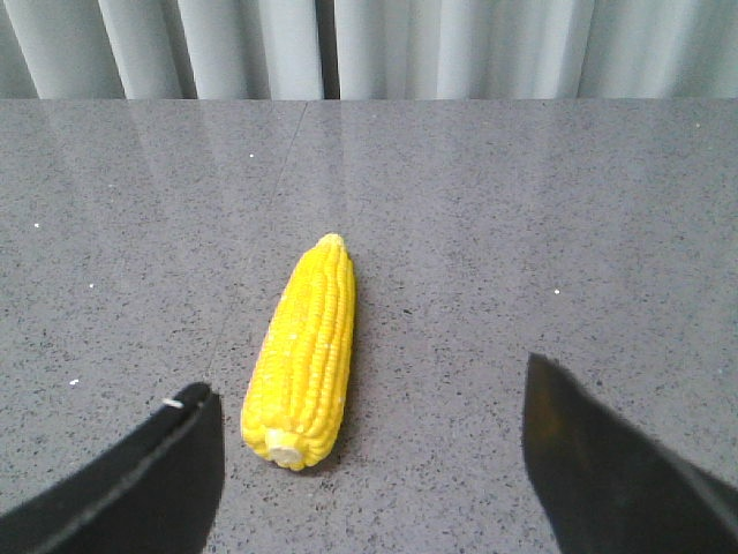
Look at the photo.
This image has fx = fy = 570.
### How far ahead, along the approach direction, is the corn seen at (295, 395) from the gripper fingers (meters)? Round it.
Estimated 0.14 m.

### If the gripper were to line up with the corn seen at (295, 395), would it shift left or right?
Pretty sure it's left.

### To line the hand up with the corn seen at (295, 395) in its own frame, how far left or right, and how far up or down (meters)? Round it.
It's 0.04 m to the left and 0.09 m down in the gripper's frame.

